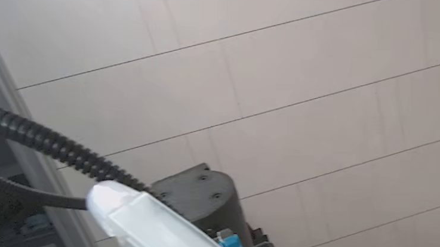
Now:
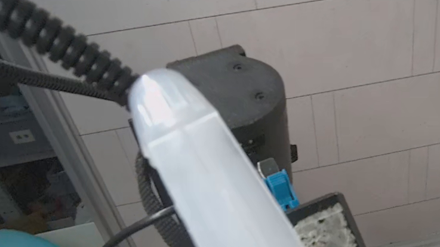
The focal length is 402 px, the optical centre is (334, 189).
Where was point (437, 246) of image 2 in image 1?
out of view
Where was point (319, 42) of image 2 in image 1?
[299, 137]
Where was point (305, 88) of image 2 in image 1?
[290, 178]
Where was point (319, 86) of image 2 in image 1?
[304, 174]
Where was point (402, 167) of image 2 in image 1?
[392, 239]
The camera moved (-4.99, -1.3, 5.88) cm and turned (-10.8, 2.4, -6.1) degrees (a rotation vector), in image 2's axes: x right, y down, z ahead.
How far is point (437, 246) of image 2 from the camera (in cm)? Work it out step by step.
Same point in image 1: out of view, so can't triangulate
Estimated depth: about 79.2 cm
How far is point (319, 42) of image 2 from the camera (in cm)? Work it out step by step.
Same point in image 1: (299, 137)
Lens distortion: small, but non-square pixels can throw off triangulation
Estimated depth: about 61.1 cm
